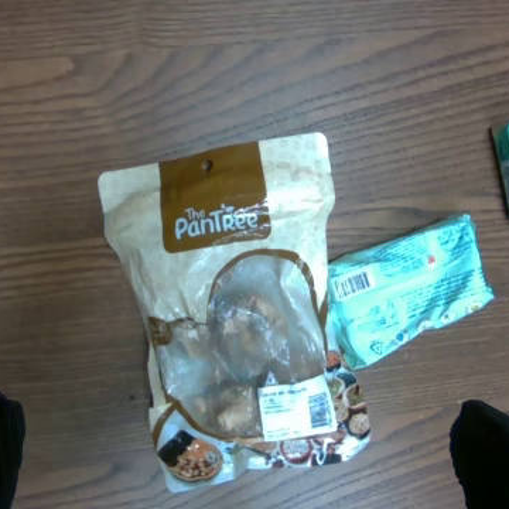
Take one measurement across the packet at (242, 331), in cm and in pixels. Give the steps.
Actual size ≈ 21.4 cm
Edge pixels: (209, 151), (268, 467)
Size in pixels = √((268 - 209)² + (467 - 151)²) = 321 px
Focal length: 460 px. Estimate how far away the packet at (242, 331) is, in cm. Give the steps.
Depth = focal length × actual size / size in pixels = 460 × 21.4 / 321 = 30.7 cm
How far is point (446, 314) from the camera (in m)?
0.316
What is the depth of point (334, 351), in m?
0.316
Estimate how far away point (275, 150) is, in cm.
30.0
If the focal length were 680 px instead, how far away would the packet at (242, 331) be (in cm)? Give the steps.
Depth = focal length × actual size / size in pixels = 680 × 21.4 / 321 = 45.3 cm
